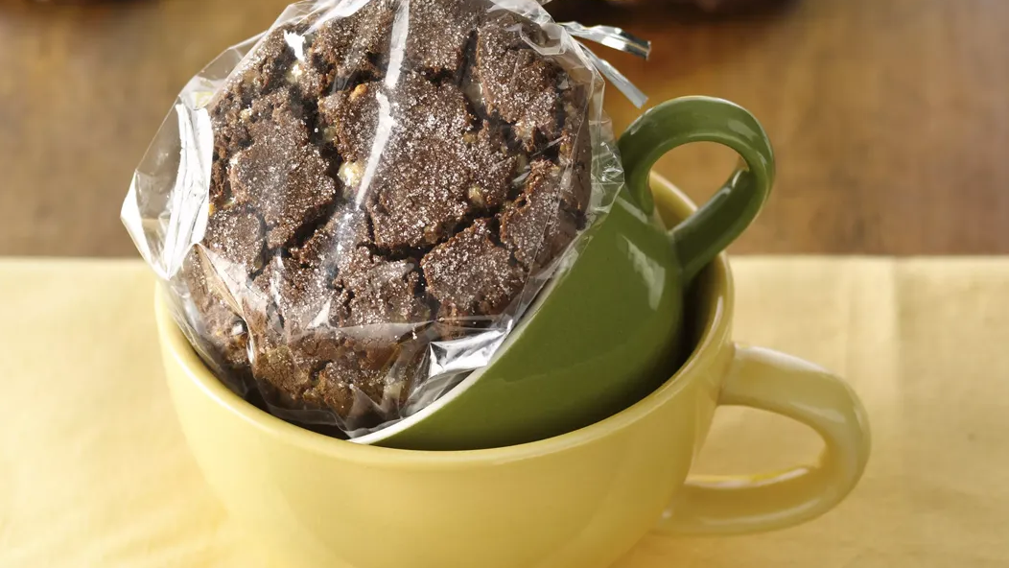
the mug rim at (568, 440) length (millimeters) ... 100
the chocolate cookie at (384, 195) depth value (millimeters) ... 341
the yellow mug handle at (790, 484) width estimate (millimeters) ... 32
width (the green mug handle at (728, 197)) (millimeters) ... 29
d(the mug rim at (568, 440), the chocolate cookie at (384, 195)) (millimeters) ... 58
